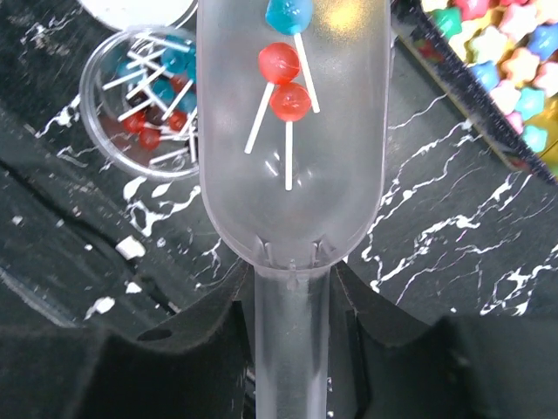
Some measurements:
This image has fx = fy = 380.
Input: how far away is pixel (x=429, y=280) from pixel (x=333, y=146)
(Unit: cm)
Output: 25.3 cm.
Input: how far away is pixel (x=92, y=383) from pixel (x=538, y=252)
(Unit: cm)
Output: 37.9 cm.
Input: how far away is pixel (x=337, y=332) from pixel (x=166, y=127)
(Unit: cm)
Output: 21.0 cm.
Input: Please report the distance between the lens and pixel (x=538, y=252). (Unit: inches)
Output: 12.6 in.
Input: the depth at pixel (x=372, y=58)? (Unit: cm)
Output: 11.2 cm.
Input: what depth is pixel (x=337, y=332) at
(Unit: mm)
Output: 88 mm.
